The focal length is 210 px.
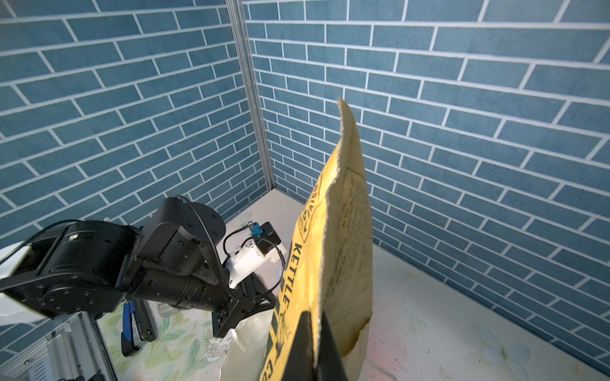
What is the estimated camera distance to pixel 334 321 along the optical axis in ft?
0.311

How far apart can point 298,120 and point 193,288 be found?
0.593m

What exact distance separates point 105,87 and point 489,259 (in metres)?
1.002

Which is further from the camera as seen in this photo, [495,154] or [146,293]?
[495,154]

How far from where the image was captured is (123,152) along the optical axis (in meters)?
0.565

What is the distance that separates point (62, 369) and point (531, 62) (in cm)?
114.6

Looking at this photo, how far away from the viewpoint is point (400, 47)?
1.404 ft

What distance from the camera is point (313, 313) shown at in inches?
3.25

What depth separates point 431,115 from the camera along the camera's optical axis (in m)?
0.458

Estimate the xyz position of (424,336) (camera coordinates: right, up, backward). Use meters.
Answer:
(0.294, -0.332, -0.555)

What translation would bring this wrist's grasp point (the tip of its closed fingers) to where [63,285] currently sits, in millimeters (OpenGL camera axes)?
(-214, -20, -92)

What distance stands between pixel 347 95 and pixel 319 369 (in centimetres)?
59.0

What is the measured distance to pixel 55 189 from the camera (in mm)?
491

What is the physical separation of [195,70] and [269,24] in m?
0.249

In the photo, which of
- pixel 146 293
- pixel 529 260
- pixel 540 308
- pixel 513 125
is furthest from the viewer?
pixel 540 308

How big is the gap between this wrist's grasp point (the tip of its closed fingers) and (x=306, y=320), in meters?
0.013

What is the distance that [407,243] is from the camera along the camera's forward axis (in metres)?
0.694

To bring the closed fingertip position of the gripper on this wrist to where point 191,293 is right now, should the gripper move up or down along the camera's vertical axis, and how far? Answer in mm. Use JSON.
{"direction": "down", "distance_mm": 59}

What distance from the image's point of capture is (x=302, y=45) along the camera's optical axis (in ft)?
1.886

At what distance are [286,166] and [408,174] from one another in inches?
19.81

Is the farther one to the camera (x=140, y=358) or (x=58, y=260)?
(x=140, y=358)

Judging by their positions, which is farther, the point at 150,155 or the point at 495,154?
the point at 150,155

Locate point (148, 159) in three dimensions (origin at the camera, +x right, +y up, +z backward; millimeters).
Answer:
(-464, 106, -615)

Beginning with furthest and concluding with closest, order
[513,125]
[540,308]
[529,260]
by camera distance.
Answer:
[540,308] > [529,260] > [513,125]

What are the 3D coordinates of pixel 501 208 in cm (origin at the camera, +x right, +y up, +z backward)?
(41.3, -1.8, -46.4)

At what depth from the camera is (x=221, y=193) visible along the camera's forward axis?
86.0 cm

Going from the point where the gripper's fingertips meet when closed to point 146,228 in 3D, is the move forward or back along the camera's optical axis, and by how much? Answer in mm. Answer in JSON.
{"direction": "forward", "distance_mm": 141}
